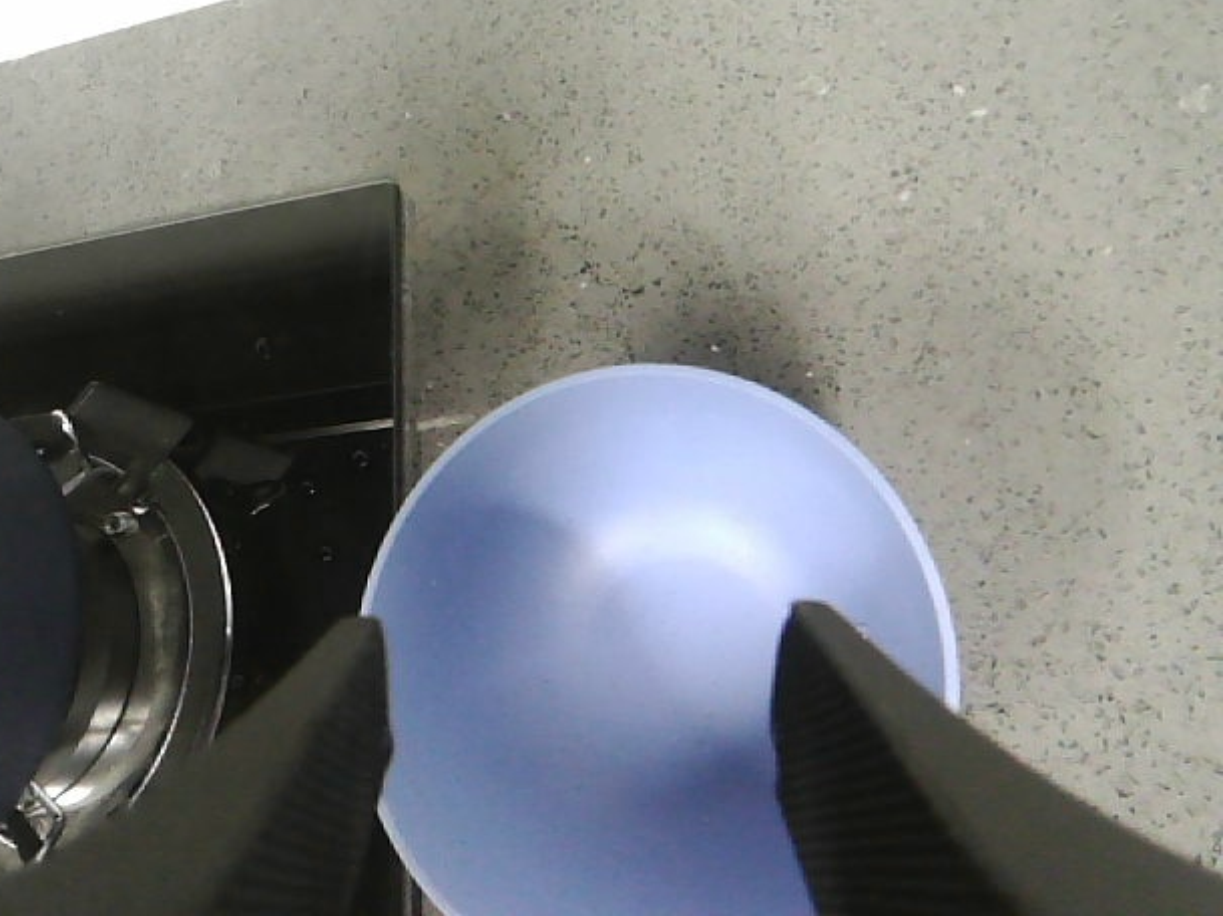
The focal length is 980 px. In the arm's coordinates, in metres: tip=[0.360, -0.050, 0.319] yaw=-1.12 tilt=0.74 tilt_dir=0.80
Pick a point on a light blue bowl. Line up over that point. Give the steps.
Light blue bowl: pixel (587, 579)
Where the gripper would land: (791, 716)
Error right in the picture ~ -0.058 m
Error up in the picture ~ 0.043 m
Picture right, in the arm's axes = (cos(yaw), sin(yaw)) = (cos(-1.12), sin(-1.12)) = (0.436, -0.900)
Picture up, in the arm's axes = (-sin(yaw), cos(yaw)) = (0.900, 0.436)
Move = error right * picture right + error up * picture up = -0.058 * (0.436, -0.900) + 0.043 * (0.900, 0.436) = (0.013, 0.071) m
Goal = tip + move = (0.360, -0.050) + (0.013, 0.071) = (0.373, 0.021) m
Length of the move = sqrt(0.013**2 + 0.071**2) = 0.072 m
Already lined up (within 0.02 m)? 0.072 >= 0.02, so no
